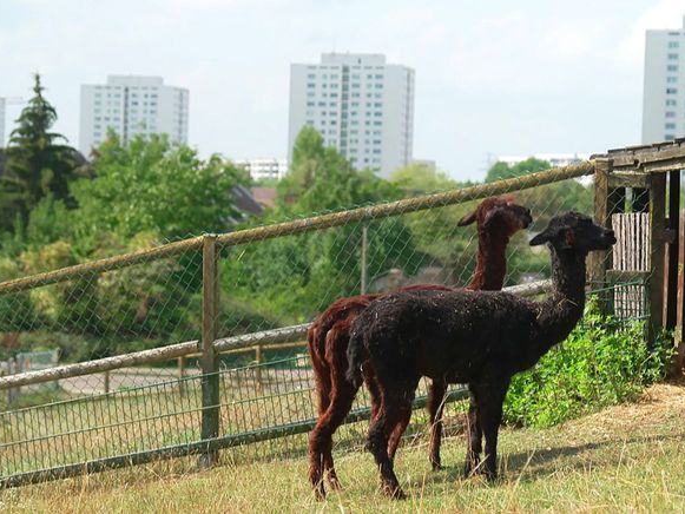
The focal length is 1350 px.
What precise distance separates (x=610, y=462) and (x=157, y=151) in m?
61.2

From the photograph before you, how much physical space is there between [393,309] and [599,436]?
254 cm

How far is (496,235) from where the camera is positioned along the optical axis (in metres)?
9.53

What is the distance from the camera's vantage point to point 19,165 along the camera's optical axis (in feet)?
240

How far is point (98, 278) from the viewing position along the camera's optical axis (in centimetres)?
2480

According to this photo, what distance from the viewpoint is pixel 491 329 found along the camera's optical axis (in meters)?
8.59

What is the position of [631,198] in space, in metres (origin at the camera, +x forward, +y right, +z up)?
(11.79, 2.51, 0.51)

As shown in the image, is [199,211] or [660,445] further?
[199,211]

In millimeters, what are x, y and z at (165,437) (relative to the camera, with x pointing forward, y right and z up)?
(11054, -1450, -1484)

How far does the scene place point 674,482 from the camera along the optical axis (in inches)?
297

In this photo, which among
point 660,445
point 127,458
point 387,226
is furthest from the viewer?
point 387,226

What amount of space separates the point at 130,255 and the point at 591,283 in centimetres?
389

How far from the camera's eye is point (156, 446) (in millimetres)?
11037

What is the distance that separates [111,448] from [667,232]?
5.01m

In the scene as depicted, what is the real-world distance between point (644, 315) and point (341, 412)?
3.85m

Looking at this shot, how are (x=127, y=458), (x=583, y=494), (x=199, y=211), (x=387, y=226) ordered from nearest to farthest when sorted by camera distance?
(x=583, y=494), (x=127, y=458), (x=387, y=226), (x=199, y=211)

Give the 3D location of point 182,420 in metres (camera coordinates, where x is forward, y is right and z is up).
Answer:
(11.30, -1.34, -1.37)

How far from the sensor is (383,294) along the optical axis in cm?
876

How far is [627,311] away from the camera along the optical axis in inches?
452

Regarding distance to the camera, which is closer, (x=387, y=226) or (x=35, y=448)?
(x=35, y=448)

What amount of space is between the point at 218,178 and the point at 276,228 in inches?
2115

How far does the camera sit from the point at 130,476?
35.4 ft
